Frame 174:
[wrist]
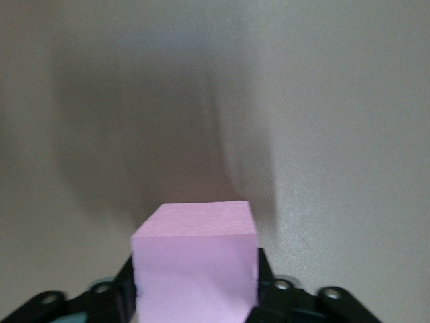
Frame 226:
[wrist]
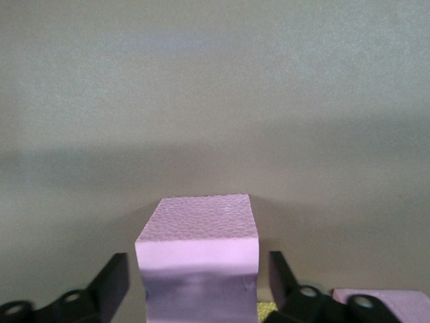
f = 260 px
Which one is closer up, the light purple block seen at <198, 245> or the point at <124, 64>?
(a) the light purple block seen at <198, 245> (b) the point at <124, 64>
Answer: (a) the light purple block seen at <198, 245>
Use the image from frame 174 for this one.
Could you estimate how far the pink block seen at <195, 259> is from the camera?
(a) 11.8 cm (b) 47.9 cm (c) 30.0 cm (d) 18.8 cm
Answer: (a) 11.8 cm
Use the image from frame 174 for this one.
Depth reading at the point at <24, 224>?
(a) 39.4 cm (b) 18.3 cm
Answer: (b) 18.3 cm
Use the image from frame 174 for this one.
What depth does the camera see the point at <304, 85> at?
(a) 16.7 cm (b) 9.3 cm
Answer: (a) 16.7 cm
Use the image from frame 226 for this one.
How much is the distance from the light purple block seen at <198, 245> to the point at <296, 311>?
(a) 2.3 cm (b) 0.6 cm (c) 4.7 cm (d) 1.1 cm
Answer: (c) 4.7 cm
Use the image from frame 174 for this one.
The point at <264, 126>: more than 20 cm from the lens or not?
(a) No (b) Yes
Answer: (a) No
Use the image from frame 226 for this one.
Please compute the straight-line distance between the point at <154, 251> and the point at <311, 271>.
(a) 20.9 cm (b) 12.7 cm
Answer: (b) 12.7 cm
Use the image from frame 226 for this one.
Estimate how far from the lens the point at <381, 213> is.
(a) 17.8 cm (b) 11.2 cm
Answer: (a) 17.8 cm
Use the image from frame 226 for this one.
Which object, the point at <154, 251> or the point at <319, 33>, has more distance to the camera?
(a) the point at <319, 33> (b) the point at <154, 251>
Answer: (a) the point at <319, 33>
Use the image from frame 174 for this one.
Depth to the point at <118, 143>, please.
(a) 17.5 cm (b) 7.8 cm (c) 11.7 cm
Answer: (a) 17.5 cm
